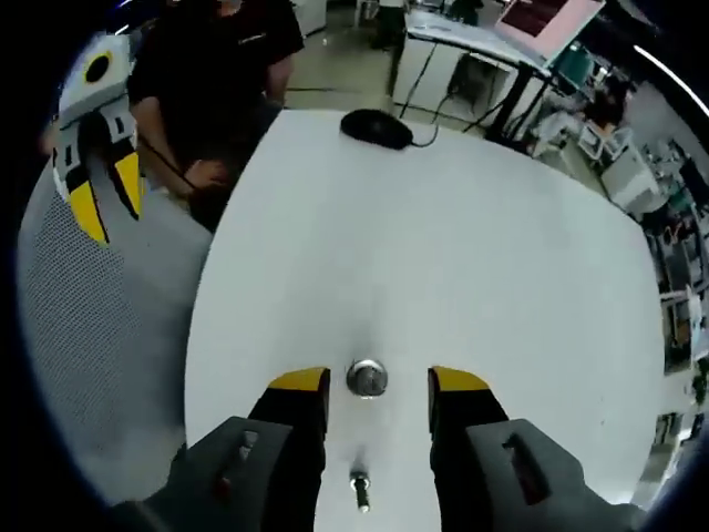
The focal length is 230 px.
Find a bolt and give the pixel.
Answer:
(359, 489)

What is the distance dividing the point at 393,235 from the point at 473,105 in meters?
2.313

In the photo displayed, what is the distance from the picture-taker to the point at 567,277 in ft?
0.914

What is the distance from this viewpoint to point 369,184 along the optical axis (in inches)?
11.44

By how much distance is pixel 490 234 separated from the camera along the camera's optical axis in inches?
11.19

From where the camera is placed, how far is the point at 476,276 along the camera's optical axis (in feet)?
0.849

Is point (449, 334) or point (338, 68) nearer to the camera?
point (449, 334)

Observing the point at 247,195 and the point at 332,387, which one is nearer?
the point at 332,387

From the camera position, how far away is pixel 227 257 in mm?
234

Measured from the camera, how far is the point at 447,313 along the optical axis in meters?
0.239

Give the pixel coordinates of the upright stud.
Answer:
[367, 377]

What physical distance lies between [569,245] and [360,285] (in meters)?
0.375

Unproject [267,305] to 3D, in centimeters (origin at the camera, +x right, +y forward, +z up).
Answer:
(-10.5, 22.1, -4.1)

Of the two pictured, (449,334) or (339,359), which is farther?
(449,334)

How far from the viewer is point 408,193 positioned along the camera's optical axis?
292 millimetres

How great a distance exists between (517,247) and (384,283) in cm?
20.1

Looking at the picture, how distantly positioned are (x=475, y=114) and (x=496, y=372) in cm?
232.5

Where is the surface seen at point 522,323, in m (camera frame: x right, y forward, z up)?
(0.189, 0.243, -0.072)

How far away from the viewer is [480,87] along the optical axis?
61.33 inches
